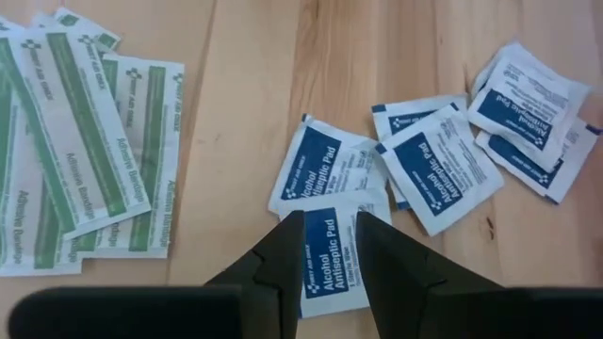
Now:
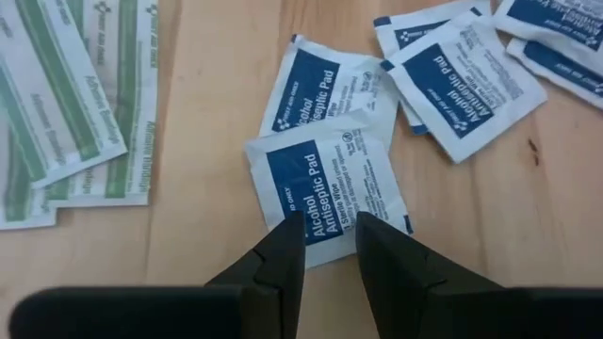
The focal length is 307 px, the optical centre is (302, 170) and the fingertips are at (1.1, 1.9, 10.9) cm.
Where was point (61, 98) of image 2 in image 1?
[94, 158]
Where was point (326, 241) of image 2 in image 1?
[334, 295]
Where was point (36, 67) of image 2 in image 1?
[73, 128]
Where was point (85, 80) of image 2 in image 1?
[116, 142]
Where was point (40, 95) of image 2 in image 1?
[75, 154]
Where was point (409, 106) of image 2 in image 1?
[395, 185]
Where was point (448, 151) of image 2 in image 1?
[425, 225]
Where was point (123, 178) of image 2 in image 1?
[146, 233]
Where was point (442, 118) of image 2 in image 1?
[422, 197]
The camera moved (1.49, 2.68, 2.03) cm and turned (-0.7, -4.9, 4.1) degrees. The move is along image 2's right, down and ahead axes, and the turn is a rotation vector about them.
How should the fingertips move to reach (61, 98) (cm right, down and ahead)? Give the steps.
In image 1: (94, 158)
Lens distortion: small
With the camera's turn undone = (94, 158) rotated by (0.7, 4.9, -4.1) degrees = (130, 168)
Parallax in y = 168 − 98 = 70 px
Pixels from centre = 168 − 170 = -2 px
Depth = (focal length × move down − pixels from centre × move ahead) / parallax = (307 × 2.68 − (-2) × 2.03) / 70 = (822.76 − (-4.06)) / 70 = 826.82 / 70 = 11.8 cm
Right of the camera = (x − centre x) × depth / focal length = (61 − 302) × 11.8 / 307 = -9.3 cm
Down from the camera = (y − centre y) × depth / focal length = (98 − 170) × 11.8 / 307 = -2.8 cm
Offset = (right, down, depth) − fingertips = (-9.3, -2.8, 11.8) − (1.1, 1.9, 10.9) = (-10.4, -4.7, 0.9) cm
Between the fingers? no
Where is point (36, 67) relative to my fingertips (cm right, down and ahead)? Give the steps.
In image 1: (73, 128)
Lens distortion: small
With the camera's turn undone = (73, 128) rotated by (0.7, 4.9, -4.1) degrees = (109, 141)
Parallax in y = 141 − 67 = 74 px
Pixels from centre = 141 − 170 = -29 px
Depth = (focal length × move down − pixels from centre × move ahead) / parallax = (307 × 2.68 − (-29) × 2.03) / 74 = (822.76 − (-58.87)) / 74 = 881.63 / 74 = 11.9 cm
Right of the camera = (x − centre x) × depth / focal length = (36 − 302) × 11.9 / 307 = -10.3 cm
Down from the camera = (y − centre y) × depth / focal length = (67 − 170) × 11.9 / 307 = -4.0 cm
Offset = (right, down, depth) − fingertips = (-10.3, -4.0, 11.9) − (1.1, 1.9, 10.9) = (-11.4, -5.9, 1.0) cm
Between the fingers? no
